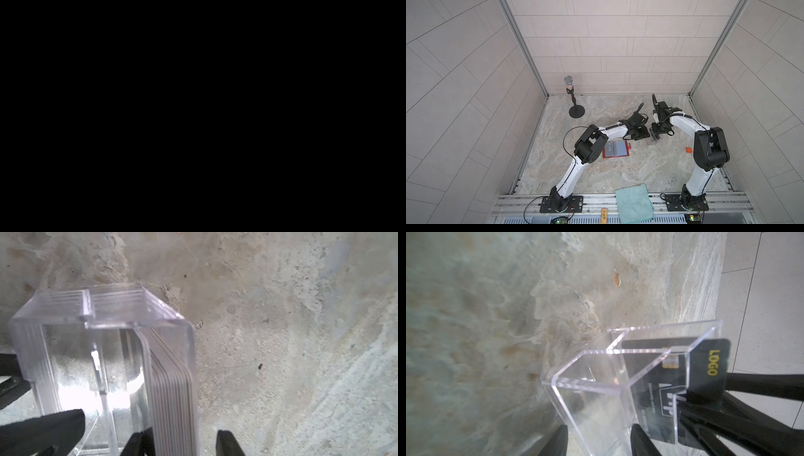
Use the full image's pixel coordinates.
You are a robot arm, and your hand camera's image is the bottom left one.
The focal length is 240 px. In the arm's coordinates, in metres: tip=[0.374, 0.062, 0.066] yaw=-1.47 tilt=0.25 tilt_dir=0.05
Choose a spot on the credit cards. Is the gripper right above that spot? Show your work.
Credit cards: at (172, 404)
Going straight down, the gripper lands at: (177, 447)
Gap right in the picture ≈ -0.002 m
Gap up in the picture ≈ 0.030 m
Picture right, in the arm's axes = (cos(yaw), sin(yaw)) = (cos(-1.47), sin(-1.47)) = (0.101, -0.995)
Picture up, in the arm's axes = (-sin(yaw), cos(yaw)) = (0.995, 0.101)
Move = gap right · picture right + gap up · picture up = -0.002 · (0.101, -0.995) + 0.030 · (0.995, 0.101) = (0.030, 0.005) m
New position = tip + move = (0.374, 0.062) + (0.030, 0.005) = (0.404, 0.067) m
Length of the move = √(0.030² + 0.005²) = 0.030 m
Lined up (within 0.02 m)? 0.030 ≥ 0.02, so no
